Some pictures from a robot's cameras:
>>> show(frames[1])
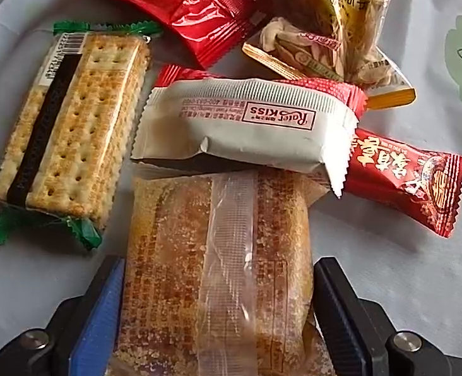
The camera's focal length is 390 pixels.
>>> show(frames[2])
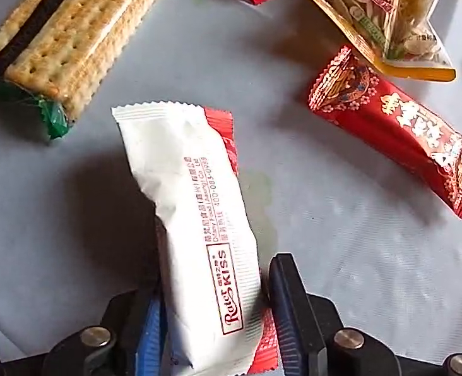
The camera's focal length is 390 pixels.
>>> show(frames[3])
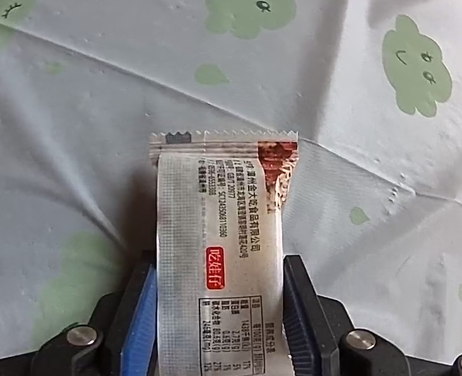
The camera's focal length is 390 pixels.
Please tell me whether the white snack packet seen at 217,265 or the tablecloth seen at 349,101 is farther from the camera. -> the tablecloth
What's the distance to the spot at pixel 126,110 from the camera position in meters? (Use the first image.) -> 0.156 m
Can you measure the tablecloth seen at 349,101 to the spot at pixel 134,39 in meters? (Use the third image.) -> 0.097 m
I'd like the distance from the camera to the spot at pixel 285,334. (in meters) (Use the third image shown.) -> 0.108 m
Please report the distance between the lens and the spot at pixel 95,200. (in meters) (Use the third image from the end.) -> 0.138 m
